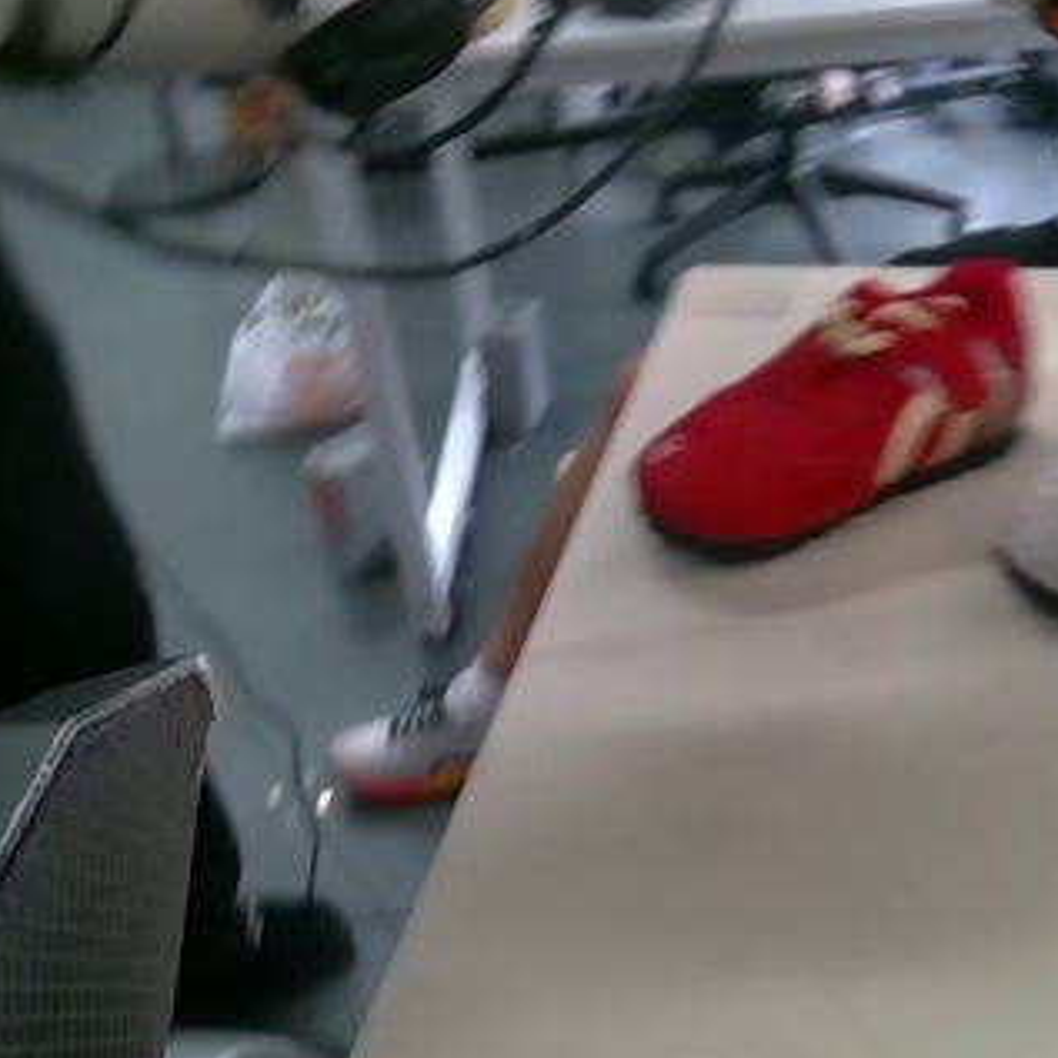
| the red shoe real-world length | 0.152 m |
